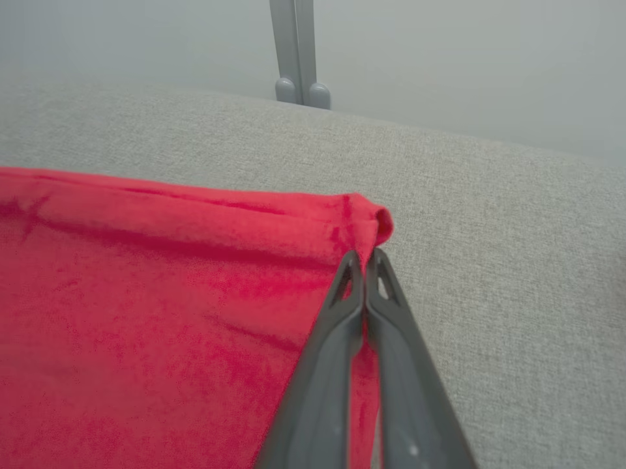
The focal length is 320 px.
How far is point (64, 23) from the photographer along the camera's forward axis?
0.690 metres

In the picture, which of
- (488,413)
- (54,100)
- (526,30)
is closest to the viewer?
(488,413)

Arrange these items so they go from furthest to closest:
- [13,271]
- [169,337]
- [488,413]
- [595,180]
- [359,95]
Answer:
1. [359,95]
2. [595,180]
3. [13,271]
4. [169,337]
5. [488,413]

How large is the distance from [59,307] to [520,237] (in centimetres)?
26.2

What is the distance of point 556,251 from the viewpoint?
18.4 centimetres

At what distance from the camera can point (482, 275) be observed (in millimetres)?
174

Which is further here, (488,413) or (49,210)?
(49,210)

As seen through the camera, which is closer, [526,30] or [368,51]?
[526,30]

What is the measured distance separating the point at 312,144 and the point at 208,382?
0.183 m

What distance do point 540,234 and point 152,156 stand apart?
0.277 metres

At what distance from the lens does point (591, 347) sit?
14.6 cm

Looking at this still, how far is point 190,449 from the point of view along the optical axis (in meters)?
0.132

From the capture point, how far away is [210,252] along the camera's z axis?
18.1cm

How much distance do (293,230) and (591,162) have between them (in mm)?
272

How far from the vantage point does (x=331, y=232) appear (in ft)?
0.544

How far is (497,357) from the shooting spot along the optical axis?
14.7cm

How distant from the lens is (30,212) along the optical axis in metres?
0.208

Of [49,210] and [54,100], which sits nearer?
[49,210]

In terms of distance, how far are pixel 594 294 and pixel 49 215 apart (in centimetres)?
32.1

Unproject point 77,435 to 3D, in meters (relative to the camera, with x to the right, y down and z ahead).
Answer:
(-0.096, 0.082, 0.140)

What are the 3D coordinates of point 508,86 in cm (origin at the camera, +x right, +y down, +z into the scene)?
(30.6, -23.4, 46.7)

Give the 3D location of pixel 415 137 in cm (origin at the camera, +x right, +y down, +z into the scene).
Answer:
(9.0, -8.5, 27.1)

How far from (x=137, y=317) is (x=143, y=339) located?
0.012m
